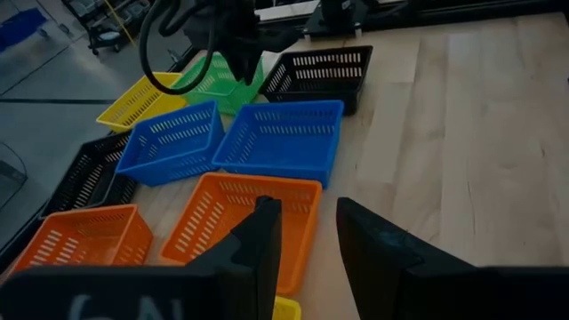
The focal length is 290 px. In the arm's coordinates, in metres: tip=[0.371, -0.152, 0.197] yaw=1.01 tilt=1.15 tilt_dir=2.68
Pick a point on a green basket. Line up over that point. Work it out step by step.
Green basket: pixel (242, 92)
Spot straight below the gripper: below the image
Offset right in the image ≈ -0.121 m
Offset up in the image ≈ 0.370 m
Image right, in the arm's axes = (cos(yaw), sin(yaw)) = (cos(1.01), sin(1.01)) = (0.532, 0.847)
Image up, in the arm's axes = (-sin(yaw), cos(yaw)) = (-0.847, 0.532)
Move = offset right × image right + offset up × image up = -0.121 × (0.532, 0.847) + 0.370 × (-0.847, 0.532) = (-0.378, 0.094) m
Target = tip + move = (0.371, -0.152) + (-0.378, 0.094) = (-0.007, -0.058) m
Distance to move = √((-0.378)² + 0.094²) = 0.390 m
Lined up already (within 0.02 m)? 0.390 ≥ 0.02, so no
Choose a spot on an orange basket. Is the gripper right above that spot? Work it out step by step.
Orange basket: pixel (220, 204)
Spot straight below the gripper: below the image
Offset right in the image ≈ -0.139 m
Offset up in the image ≈ 0.157 m
Image right, in the arm's axes = (cos(yaw), sin(yaw)) = (cos(1.01), sin(1.01)) = (0.532, 0.847)
Image up, in the arm's axes = (-sin(yaw), cos(yaw)) = (-0.847, 0.532)
Move = offset right × image right + offset up × image up = -0.139 × (0.532, 0.847) + 0.157 × (-0.847, 0.532) = (-0.207, -0.034) m
Target = tip + move = (0.371, -0.152) + (-0.207, -0.034) = (0.164, -0.186) m
Distance to move = √((-0.207)² + (-0.034)²) = 0.210 m
Lined up (within 0.02 m)? 0.210 ≥ 0.02, so no
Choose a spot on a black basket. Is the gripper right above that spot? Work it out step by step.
Black basket: pixel (318, 75)
Spot straight below the gripper: below the image
Offset right in the image ≈ 0.010 m
Offset up in the image ≈ 0.401 m
Image right, in the arm's axes = (cos(yaw), sin(yaw)) = (cos(1.01), sin(1.01)) = (0.532, 0.847)
Image up, in the arm's axes = (-sin(yaw), cos(yaw)) = (-0.847, 0.532)
Move = offset right × image right + offset up × image up = 0.010 × (0.532, 0.847) + 0.401 × (-0.847, 0.532) = (-0.334, 0.222) m
Target = tip + move = (0.371, -0.152) + (-0.334, 0.222) = (0.037, 0.070) m
Distance to move = √((-0.334)² + 0.222²) = 0.401 m
Lined up (within 0.02 m)? 0.401 ≥ 0.02, so no
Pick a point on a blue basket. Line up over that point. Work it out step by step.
Blue basket: pixel (279, 143)
Spot straight below the gripper: below the image
Offset right in the image ≈ -0.063 m
Offset up in the image ≈ 0.260 m
Image right, in the arm's axes = (cos(yaw), sin(yaw)) = (cos(1.01), sin(1.01)) = (0.532, 0.847)
Image up, in the arm's axes = (-sin(yaw), cos(yaw)) = (-0.847, 0.532)
Move = offset right × image right + offset up × image up = -0.063 × (0.532, 0.847) + 0.260 × (-0.847, 0.532) = (-0.254, 0.085) m
Target = tip + move = (0.371, -0.152) + (-0.254, 0.085) = (0.117, -0.067) m
Distance to move = √((-0.254)² + 0.085²) = 0.268 m
Lined up already (within 0.02 m)? 0.268 ≥ 0.02, so no
